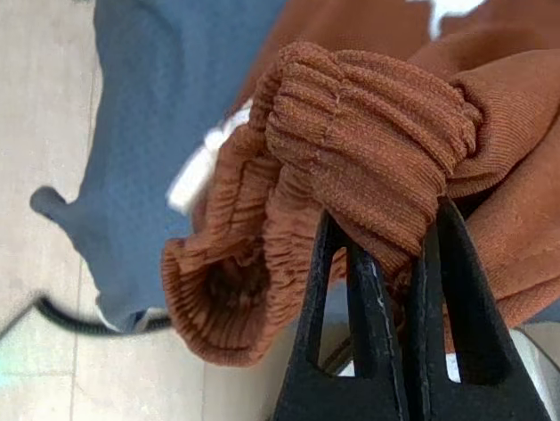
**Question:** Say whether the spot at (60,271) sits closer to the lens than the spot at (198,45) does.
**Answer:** No.

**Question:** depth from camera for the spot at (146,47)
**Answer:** 42.1 cm.

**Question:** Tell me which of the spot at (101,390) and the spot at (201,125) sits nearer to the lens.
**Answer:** The spot at (201,125).

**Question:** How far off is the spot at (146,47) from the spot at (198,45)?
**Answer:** 4.1 cm.

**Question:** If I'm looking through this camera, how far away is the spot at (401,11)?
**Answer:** 39.5 cm.

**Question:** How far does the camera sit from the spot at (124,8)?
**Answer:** 44.2 cm.

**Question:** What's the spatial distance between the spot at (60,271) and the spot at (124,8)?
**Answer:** 59.5 cm.

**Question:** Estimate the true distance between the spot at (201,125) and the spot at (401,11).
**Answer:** 15.8 cm.

